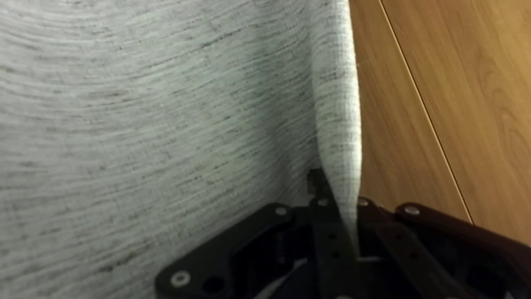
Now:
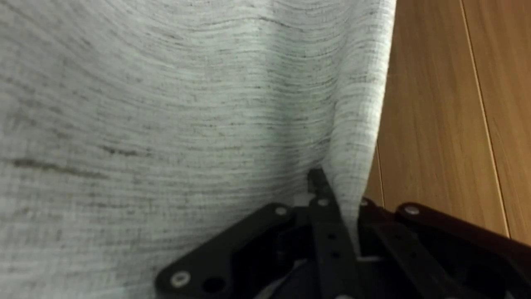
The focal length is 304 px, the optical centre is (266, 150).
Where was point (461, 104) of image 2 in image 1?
[365, 13]
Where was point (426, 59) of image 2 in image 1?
out of view
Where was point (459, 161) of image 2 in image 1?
[376, 69]
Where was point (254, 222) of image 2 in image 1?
on the gripper
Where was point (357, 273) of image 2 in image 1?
on the gripper
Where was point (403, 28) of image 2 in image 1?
out of view
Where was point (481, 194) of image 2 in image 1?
[401, 93]
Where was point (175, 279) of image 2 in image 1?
on the gripper
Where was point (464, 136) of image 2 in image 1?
[375, 44]
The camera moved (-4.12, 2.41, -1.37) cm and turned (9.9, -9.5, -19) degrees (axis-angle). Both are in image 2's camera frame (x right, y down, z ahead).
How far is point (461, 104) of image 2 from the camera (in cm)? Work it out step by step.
In image 1: (365, 13)
Lens distortion: small
Corrected for the turn = (365, 13) rotated by (-9.9, 9.5, 19) degrees = (450, 111)
Parallax in x = 450 − 461 = -11 px
Pixels from centre = 450 − 266 = 184 px
Depth = (focal length × move right − pixels from centre × move ahead) ÷ parallax = (304 × (-4.12) − 184 × (-1.37)) ÷ (-11) = (-1252.48 − (-252.08)) ÷ (-11) = -1000.4 ÷ (-11) = 90.9 cm
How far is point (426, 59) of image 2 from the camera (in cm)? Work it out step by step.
In image 1: out of view, so can't triangulate
Depth by eye ≈ 102.3 cm
